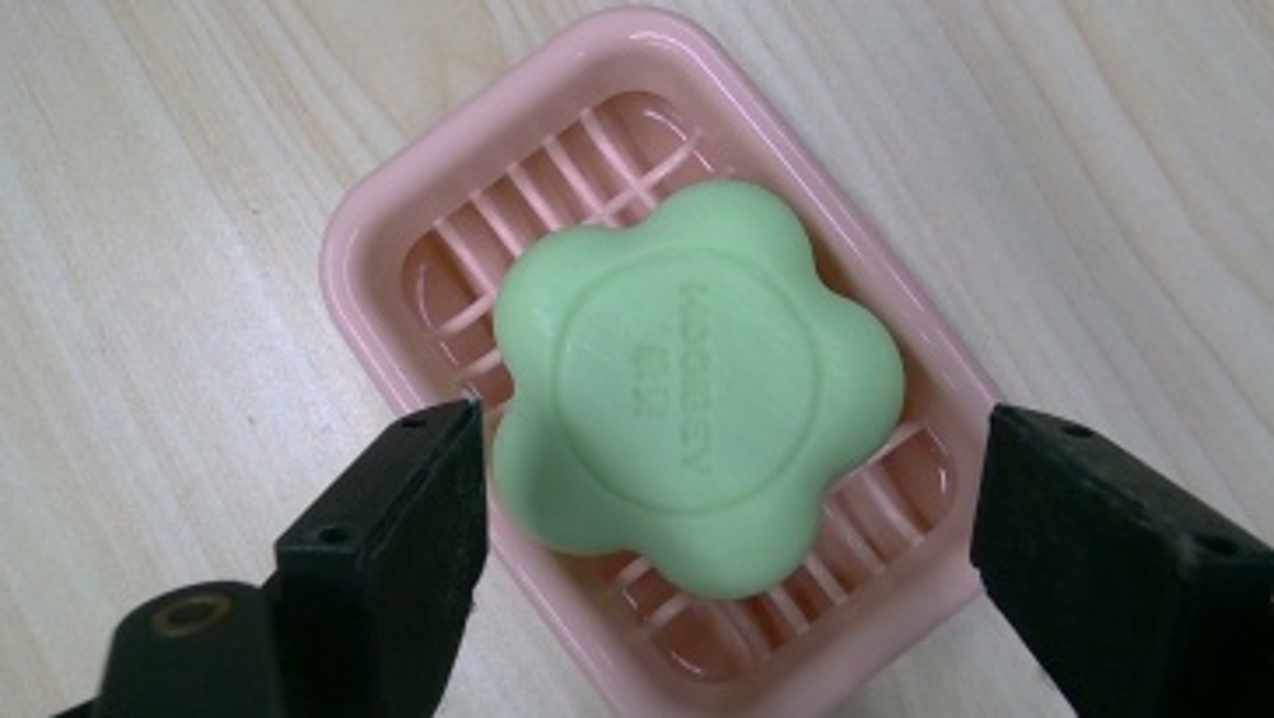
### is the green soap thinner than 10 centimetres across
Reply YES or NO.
YES

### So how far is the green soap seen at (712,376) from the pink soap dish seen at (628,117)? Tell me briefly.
Close to 7.3 centimetres.

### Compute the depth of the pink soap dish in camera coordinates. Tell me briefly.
I'd say 15.8 centimetres.

